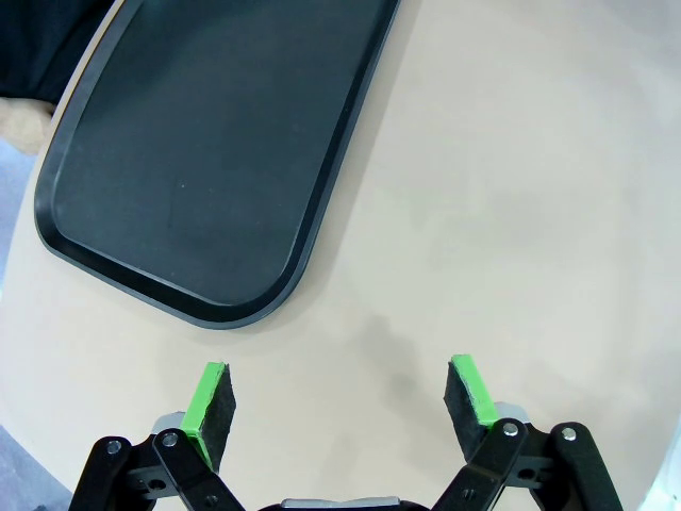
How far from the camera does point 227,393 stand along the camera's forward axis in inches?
5.17

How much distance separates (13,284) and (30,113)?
220mm

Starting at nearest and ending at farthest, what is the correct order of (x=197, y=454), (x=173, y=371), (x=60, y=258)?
(x=197, y=454) < (x=173, y=371) < (x=60, y=258)

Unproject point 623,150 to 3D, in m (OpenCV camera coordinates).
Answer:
(0.200, -0.079, 0.211)

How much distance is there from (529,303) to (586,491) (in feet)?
0.536

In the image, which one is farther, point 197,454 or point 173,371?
point 173,371

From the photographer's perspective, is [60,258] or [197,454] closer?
[197,454]

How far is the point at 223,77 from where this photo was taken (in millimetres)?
256

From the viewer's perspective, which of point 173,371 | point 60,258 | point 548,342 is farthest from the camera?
point 60,258

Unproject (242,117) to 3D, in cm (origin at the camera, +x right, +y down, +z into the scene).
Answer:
(-6.8, -10.1, 24.9)

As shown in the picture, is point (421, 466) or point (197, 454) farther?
point (421, 466)

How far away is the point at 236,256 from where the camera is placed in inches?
9.46

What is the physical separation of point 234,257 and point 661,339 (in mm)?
300

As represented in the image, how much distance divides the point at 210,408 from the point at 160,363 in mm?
162

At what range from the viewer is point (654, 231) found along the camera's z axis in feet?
0.666

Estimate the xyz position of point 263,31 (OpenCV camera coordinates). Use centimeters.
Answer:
(-5.8, -17.8, 25.4)

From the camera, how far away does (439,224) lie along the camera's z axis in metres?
0.227

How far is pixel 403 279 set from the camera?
227 mm

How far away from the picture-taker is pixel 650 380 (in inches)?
7.68

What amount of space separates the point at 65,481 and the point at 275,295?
294 mm

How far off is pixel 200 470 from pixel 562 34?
33.8 centimetres

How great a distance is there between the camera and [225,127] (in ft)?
0.823

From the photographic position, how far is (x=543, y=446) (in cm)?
9.0
